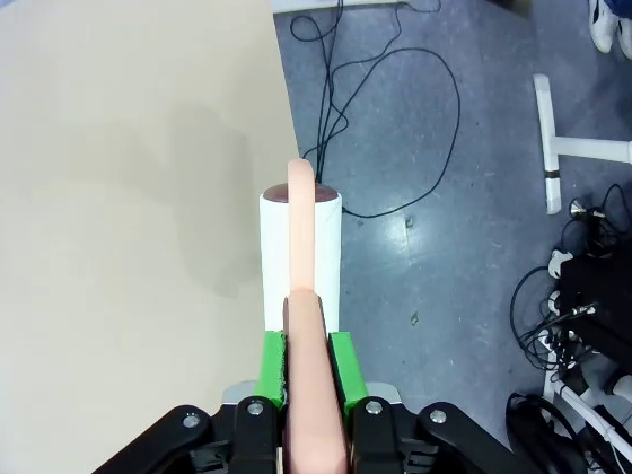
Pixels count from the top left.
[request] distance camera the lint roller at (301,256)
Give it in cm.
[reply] 18.0 centimetres
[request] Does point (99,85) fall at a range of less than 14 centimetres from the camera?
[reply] Nope
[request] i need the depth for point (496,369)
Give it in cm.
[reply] 145.6 centimetres
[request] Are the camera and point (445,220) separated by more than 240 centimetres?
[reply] Nope
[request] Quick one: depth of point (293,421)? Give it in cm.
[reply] 10.6 centimetres
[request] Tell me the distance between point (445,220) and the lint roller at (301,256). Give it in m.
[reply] 1.198 metres
